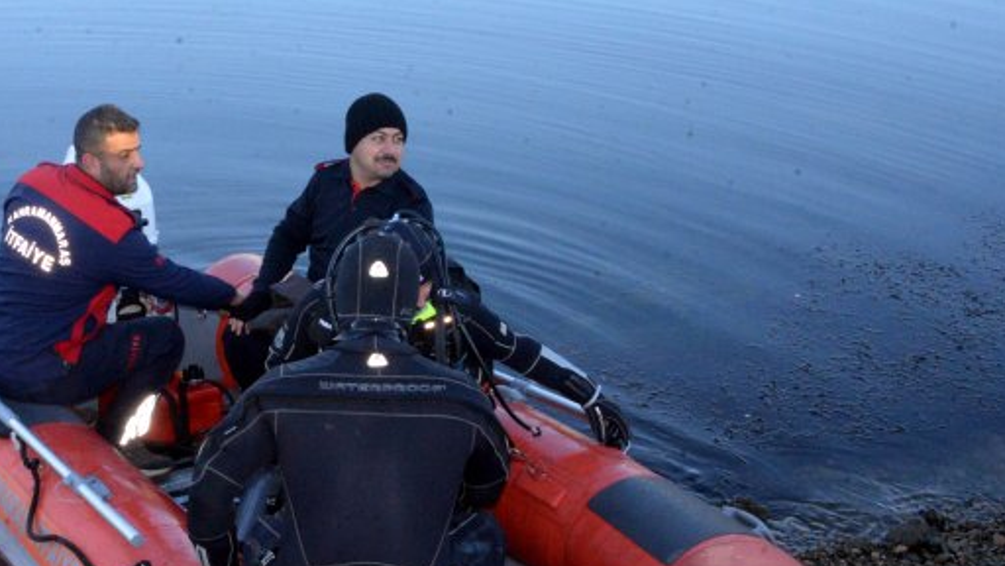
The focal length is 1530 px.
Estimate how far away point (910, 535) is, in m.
6.199
